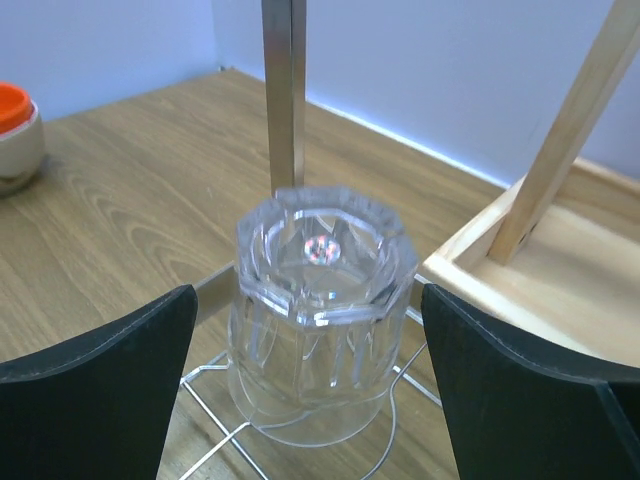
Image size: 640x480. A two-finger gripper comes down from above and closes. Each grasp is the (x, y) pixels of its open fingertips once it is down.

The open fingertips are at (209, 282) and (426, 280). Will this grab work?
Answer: Yes

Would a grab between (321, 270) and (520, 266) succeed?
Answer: No

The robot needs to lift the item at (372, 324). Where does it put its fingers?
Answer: [[210, 287], [429, 306]]

